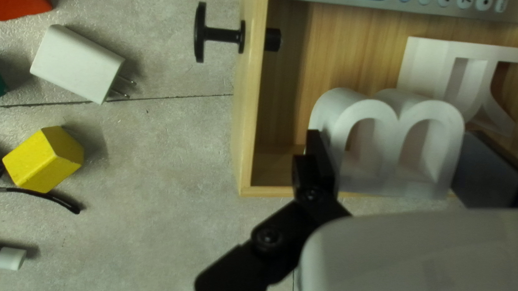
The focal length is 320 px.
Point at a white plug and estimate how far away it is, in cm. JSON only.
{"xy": [75, 64], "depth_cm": 23.9}
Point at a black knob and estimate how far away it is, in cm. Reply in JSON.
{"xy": [205, 33], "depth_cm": 16.2}
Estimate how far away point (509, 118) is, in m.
0.207
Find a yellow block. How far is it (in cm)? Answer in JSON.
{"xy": [45, 159], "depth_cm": 24.5}
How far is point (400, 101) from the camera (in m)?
0.159
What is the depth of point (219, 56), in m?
0.283
